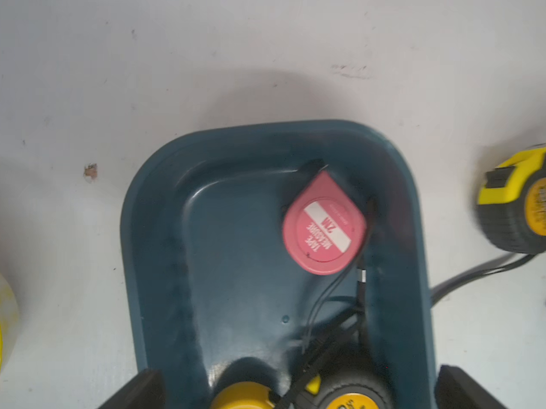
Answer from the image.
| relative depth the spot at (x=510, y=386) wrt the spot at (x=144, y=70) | 1.3 inches. |
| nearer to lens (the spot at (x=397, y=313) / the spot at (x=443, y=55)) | The spot at (x=397, y=313). |
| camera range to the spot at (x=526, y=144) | 9.9 inches. |
